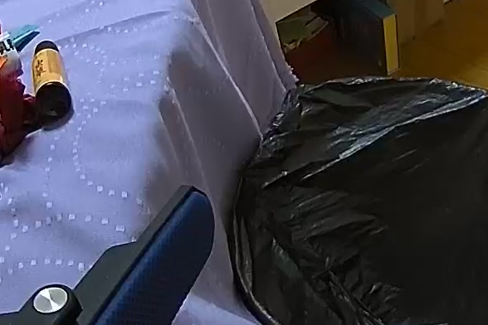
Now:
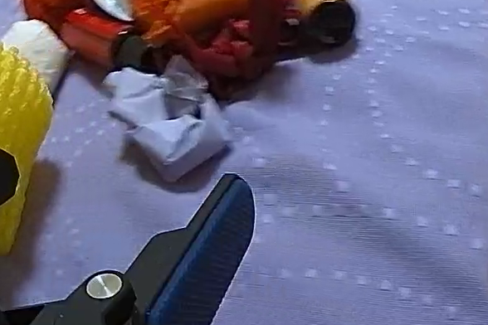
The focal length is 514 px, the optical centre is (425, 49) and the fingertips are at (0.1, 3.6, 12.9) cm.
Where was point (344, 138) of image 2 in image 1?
[57, 176]
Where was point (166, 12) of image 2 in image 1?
out of view
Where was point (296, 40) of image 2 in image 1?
[36, 117]
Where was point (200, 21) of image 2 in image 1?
out of view
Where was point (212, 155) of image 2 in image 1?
out of view
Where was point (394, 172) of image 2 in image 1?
[80, 192]
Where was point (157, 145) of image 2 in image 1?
out of view
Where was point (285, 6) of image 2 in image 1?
[21, 94]
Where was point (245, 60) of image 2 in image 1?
[1, 137]
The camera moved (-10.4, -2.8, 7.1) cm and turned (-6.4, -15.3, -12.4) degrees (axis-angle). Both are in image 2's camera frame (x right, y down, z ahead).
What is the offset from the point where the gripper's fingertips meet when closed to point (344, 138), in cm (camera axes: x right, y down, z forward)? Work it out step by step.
Same point in image 1: (57, 176)
Lens distortion: too large to triangulate
Estimated depth ≈ 18.0 cm
Right of the camera = (x - centre x) × depth / focal length = (344 - 425) × 18.0 / 514 = -2.8 cm
Down from the camera = (y - centre y) × depth / focal length = (138 - 49) × 18.0 / 514 = 3.1 cm
From the fingertips = (right, down, depth) - fingertips = (-2.8, 3.1, 18.0) - (0.1, 3.6, 12.9) = (-2.9, -0.5, 5.1) cm
Between the fingers? no
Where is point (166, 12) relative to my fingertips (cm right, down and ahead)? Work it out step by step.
Same point in image 1: out of view, so can't triangulate
Estimated depth ≈ 19.1 cm
Right of the camera ≈ -10.6 cm
Down from the camera ≈ -1.5 cm
From the fingertips = (right, down, depth) - fingertips = (-10.6, -1.5, 19.1) - (0.1, 3.6, 12.9) = (-10.7, -5.1, 6.2) cm
Between the fingers? no
